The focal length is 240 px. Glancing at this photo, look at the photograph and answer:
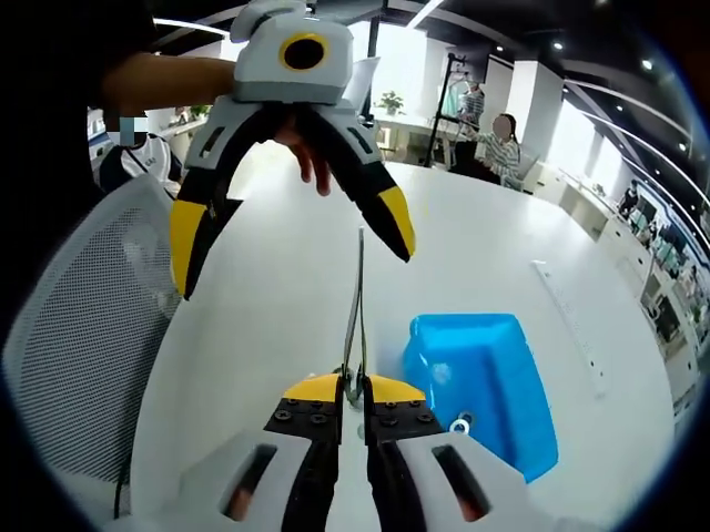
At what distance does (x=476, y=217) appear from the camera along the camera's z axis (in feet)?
1.536

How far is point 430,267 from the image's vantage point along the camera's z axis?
32.4 cm

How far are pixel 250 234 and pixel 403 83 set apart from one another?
153.00 inches

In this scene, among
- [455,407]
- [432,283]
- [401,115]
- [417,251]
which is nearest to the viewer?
[455,407]

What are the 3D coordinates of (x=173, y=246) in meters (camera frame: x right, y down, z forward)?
(-0.093, -0.013, 0.093)

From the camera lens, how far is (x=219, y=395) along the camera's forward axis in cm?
16.6

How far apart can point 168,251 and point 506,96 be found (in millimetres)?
4830

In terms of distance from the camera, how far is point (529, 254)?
390mm

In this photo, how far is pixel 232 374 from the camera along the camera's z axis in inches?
7.23

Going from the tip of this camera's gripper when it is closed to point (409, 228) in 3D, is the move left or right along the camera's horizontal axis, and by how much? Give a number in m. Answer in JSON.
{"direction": "right", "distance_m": 0.031}

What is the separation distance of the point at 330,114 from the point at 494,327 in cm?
24.4

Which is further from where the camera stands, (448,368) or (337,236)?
(337,236)

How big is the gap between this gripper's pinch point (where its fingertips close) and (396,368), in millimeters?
97

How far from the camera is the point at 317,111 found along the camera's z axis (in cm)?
13.6

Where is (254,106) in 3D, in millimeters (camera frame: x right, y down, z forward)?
(-65, -106, 113)

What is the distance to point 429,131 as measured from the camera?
1747 mm

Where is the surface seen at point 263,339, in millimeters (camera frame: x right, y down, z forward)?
(-94, 69, 217)

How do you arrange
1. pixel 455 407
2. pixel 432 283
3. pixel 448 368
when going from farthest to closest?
pixel 432 283, pixel 448 368, pixel 455 407

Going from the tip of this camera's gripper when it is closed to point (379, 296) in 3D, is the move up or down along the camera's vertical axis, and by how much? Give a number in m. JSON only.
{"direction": "up", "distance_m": 0.032}

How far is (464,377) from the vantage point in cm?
20.3

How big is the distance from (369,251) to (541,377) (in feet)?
0.974

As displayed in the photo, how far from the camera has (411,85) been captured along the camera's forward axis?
2792mm

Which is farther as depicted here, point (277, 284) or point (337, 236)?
point (337, 236)

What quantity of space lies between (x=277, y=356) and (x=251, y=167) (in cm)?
299.2

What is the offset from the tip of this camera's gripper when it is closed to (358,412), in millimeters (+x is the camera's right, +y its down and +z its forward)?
(-2, 60, 50)

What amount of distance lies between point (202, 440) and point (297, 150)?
28.0cm

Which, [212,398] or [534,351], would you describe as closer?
[212,398]
